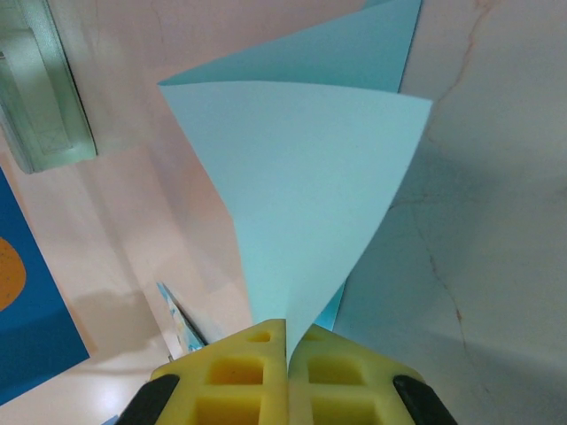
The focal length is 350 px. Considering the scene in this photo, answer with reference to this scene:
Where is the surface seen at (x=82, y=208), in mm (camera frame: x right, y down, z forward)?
(-389, -8, 675)

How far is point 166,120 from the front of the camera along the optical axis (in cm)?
22.2

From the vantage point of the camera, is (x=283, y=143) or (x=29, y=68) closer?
(x=283, y=143)

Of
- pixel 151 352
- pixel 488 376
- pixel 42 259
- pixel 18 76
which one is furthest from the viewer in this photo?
pixel 151 352

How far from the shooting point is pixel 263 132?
4.65 inches

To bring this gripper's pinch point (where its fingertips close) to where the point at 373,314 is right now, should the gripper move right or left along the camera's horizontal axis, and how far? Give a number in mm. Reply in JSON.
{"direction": "right", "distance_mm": 32}

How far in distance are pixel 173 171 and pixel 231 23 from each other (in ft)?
0.46

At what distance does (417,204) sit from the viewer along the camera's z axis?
3.65 inches

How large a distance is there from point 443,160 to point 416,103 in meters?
0.01

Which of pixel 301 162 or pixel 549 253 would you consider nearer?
pixel 549 253

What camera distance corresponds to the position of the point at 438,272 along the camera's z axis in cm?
9.5

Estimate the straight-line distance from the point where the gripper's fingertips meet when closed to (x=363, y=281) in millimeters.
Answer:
41

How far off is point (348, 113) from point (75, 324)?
2.360ft

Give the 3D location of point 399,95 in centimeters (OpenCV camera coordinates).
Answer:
(2.9, -2.9, 8.5)

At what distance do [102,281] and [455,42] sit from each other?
2.418 feet

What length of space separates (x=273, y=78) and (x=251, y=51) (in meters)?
0.01

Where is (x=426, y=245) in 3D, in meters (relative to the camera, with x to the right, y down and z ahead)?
(0.040, 0.009, 0.095)

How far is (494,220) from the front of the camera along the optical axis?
0.255ft

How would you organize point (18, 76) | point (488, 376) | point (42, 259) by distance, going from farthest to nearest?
point (42, 259)
point (18, 76)
point (488, 376)

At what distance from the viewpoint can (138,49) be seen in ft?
0.71

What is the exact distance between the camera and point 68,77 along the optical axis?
0.43 m

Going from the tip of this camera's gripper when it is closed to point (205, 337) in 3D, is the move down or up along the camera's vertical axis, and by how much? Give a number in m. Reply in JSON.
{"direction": "down", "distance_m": 0.099}

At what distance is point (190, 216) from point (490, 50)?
0.22 meters

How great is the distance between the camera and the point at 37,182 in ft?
2.11

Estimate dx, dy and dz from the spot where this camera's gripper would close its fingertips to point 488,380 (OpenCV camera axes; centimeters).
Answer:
(5.6, 1.3, 0.1)

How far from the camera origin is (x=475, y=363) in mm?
97

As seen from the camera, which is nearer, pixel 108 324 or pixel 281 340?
pixel 281 340
